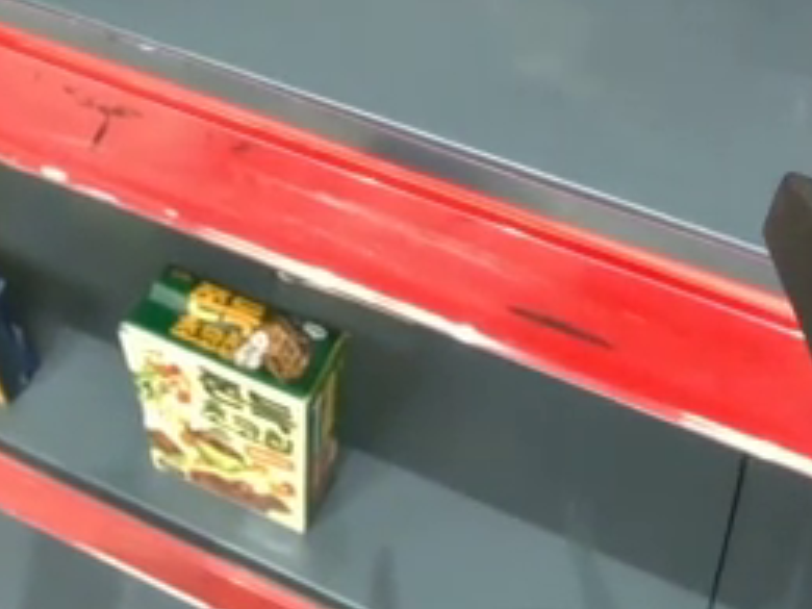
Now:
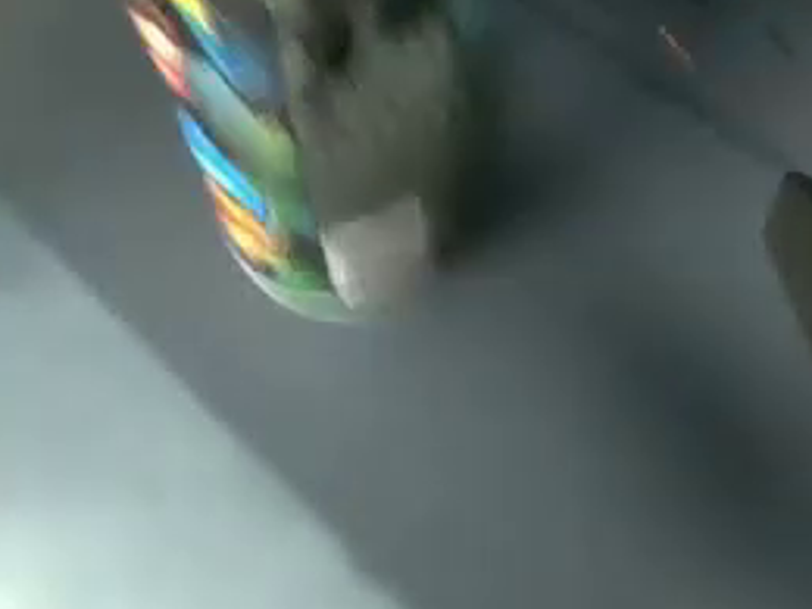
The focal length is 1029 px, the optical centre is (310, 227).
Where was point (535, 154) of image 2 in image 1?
out of view
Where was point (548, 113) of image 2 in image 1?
out of view
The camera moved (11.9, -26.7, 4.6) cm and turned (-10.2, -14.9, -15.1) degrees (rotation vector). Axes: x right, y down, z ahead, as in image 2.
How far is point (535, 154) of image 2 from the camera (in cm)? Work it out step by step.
Same point in image 1: out of view, so can't triangulate
Depth ≈ 28.7 cm
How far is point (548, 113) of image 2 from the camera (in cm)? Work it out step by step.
Same point in image 1: out of view, so can't triangulate
Depth ≈ 29.2 cm
